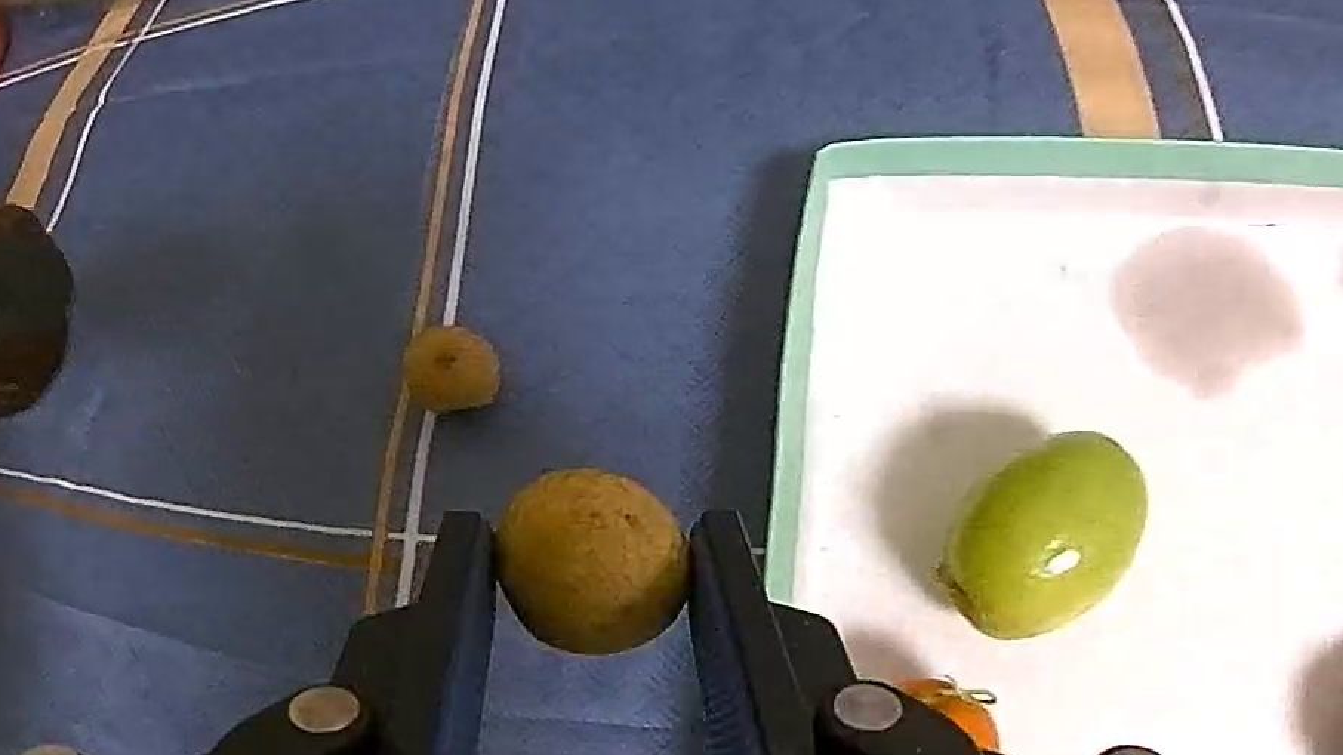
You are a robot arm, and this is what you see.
If the round yellow-brown fruit located at 588,557 had been mistakenly moved to exactly where the green fruit located at 1046,532 is, which way would it need to go back in the image, right or left?
Answer:
left
Would it be a mistake to say the round yellow-brown fruit located at 588,557 is farther from the camera than the small yellow fruit located at 452,364?
Answer:
yes
For someone standing behind the camera and facing the same way, is the green fruit located at 1046,532 to their right or left of the small yellow fruit located at 452,364?
Answer:
right
Seen through the front of a slide of this image, which side holds the white tray located at 1250,236, left or right?
Answer:
right
To centre the small yellow fruit located at 452,364 in a zoomed-in view, which direction should the view window pan, right or left?
Answer:
left
Does the round yellow-brown fruit located at 588,557 fail to be farther from the lens than the small yellow fruit located at 452,364?
Answer:
yes
